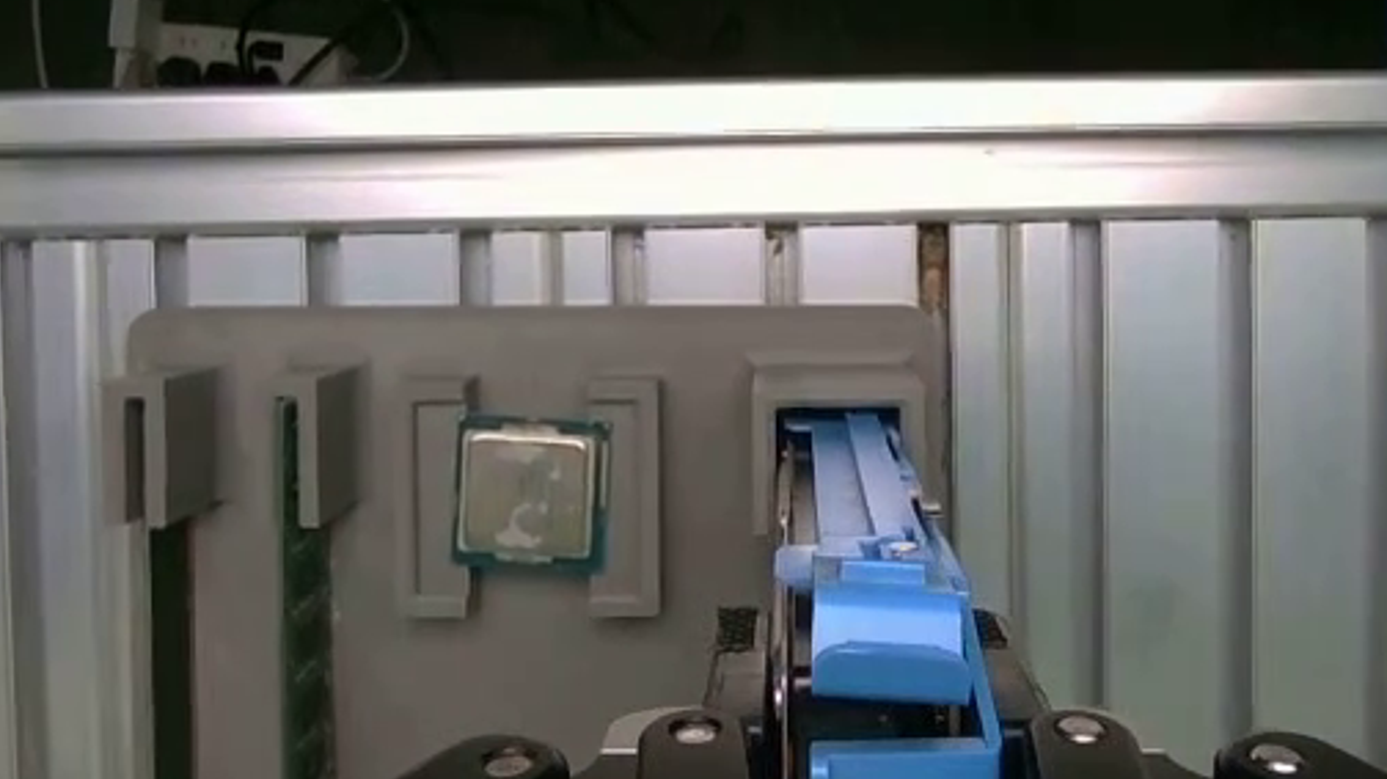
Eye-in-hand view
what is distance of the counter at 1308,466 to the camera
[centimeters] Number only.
28.8
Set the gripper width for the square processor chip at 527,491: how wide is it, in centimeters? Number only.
3.7
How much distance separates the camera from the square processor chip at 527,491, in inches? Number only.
10.4
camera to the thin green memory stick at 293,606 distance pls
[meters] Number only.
0.255
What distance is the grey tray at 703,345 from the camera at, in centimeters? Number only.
27.6
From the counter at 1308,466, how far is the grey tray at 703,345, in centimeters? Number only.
16.4
